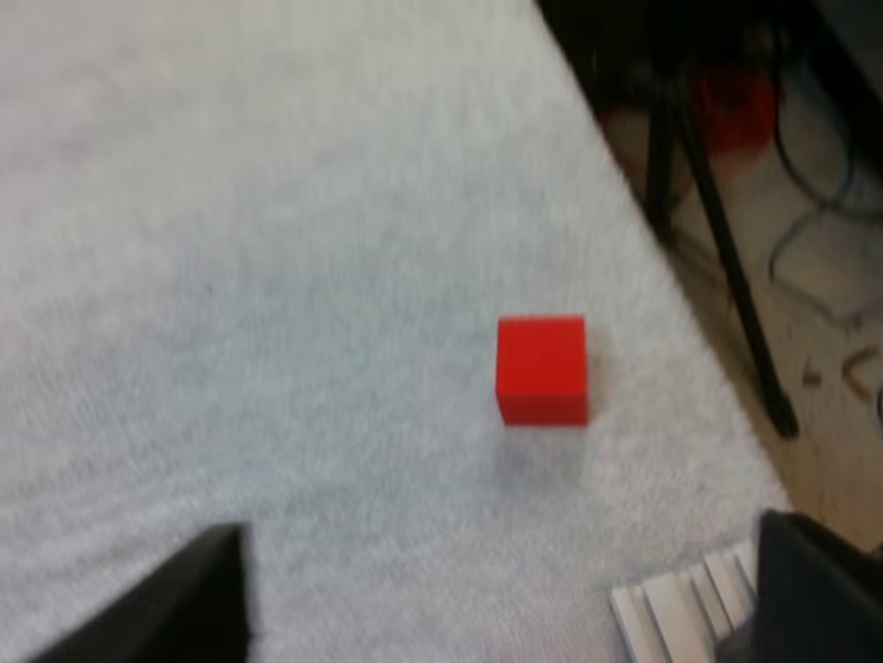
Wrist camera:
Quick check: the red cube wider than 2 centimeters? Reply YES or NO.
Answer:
YES
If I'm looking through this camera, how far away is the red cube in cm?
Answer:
30.1
